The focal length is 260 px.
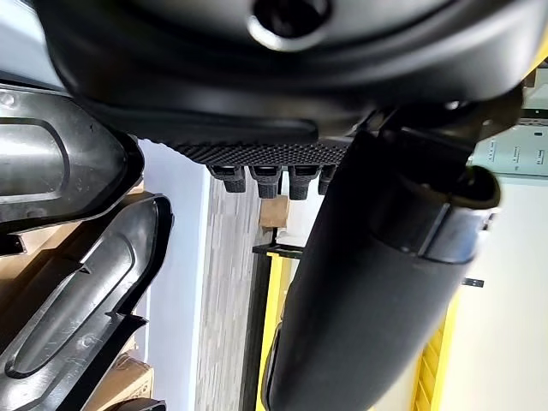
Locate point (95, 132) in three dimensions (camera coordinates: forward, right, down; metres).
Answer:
(0.248, -0.183, -0.080)

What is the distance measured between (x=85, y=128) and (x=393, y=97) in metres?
0.285

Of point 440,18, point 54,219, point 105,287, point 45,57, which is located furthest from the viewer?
point 105,287

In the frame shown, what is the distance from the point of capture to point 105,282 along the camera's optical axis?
301 millimetres

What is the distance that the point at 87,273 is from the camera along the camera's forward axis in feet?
0.916

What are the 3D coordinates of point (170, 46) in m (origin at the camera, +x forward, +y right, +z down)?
(0.044, -0.020, -0.029)

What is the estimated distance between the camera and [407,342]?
0.232 feet

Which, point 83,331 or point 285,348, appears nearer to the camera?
point 285,348

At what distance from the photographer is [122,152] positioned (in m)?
0.276

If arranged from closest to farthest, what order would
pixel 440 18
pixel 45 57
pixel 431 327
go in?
pixel 440 18
pixel 431 327
pixel 45 57

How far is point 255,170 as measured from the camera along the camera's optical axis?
0.140 meters

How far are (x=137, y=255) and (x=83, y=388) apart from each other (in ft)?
0.500

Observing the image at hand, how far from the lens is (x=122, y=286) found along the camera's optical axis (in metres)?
0.323

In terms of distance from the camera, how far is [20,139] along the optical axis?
0.197 meters

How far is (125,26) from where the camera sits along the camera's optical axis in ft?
0.136

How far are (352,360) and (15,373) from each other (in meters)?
0.319

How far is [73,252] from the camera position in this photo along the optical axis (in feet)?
0.882

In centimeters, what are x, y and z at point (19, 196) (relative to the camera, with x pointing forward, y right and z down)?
(20.8, -21.7, -1.6)

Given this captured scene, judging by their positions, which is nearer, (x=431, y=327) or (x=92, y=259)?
(x=431, y=327)

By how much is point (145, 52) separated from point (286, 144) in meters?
0.033

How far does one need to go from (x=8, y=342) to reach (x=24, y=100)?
0.200 metres

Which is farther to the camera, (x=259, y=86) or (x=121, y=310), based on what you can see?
(x=121, y=310)

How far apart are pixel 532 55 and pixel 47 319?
14.22 inches
